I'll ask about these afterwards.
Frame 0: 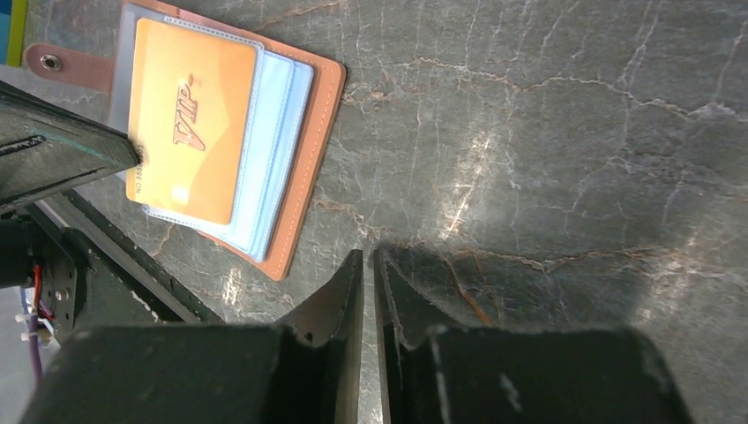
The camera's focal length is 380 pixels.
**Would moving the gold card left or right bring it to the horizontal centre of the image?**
right

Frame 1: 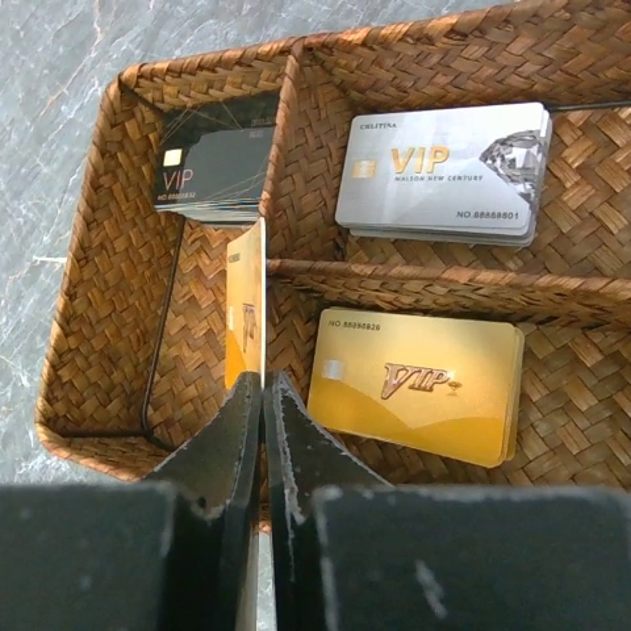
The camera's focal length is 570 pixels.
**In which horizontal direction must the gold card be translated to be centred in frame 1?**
left

